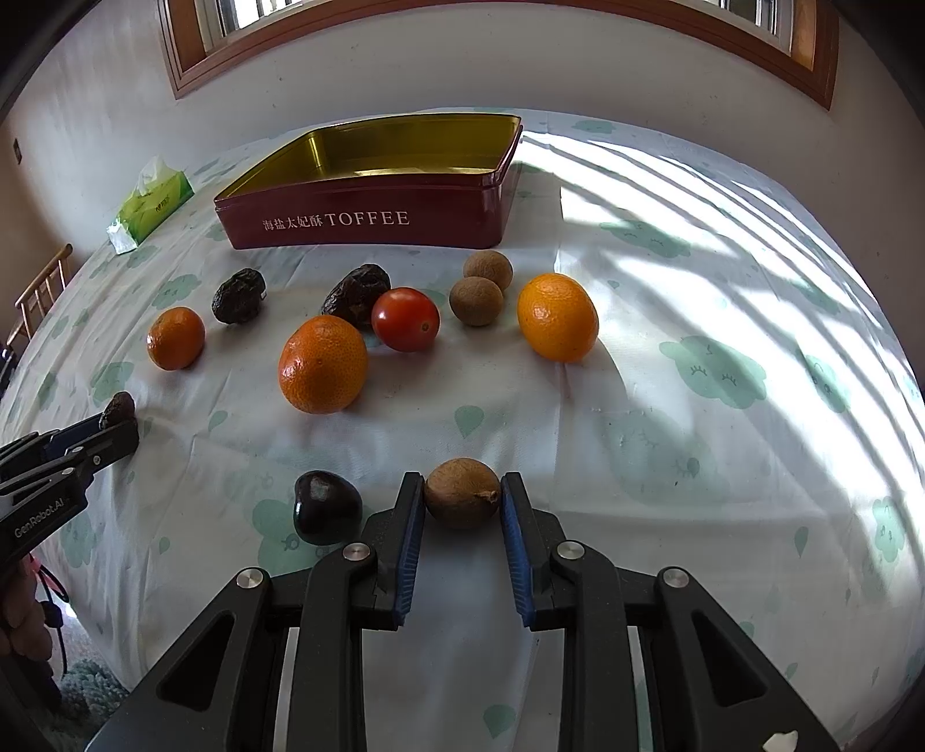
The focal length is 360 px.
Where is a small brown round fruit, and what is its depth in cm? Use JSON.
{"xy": [463, 493], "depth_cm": 11.0}
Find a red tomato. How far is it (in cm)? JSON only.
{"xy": [405, 320], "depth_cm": 14.9}
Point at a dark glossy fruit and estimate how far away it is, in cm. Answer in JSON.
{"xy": [327, 507], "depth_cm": 10.9}
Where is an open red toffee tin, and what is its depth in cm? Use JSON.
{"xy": [370, 223], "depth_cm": 20.8}
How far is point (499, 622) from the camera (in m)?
0.102
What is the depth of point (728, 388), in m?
0.146
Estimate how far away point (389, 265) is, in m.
0.206
